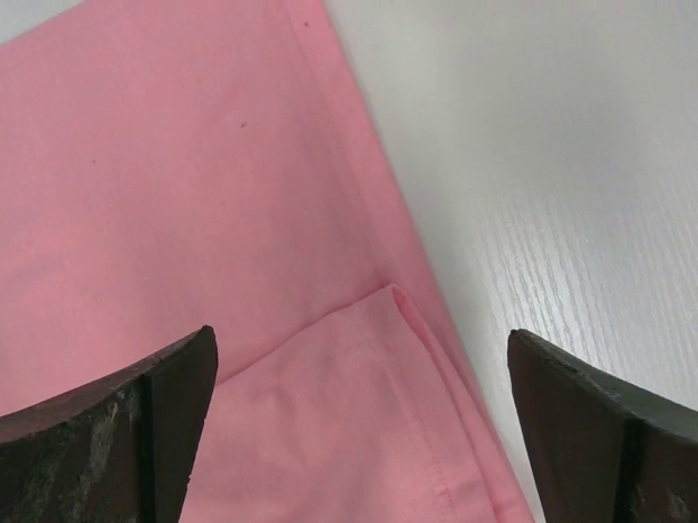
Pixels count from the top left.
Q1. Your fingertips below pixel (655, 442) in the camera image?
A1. No.

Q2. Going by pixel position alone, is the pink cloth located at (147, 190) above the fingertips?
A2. Yes.

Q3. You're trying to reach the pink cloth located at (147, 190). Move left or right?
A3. Left.

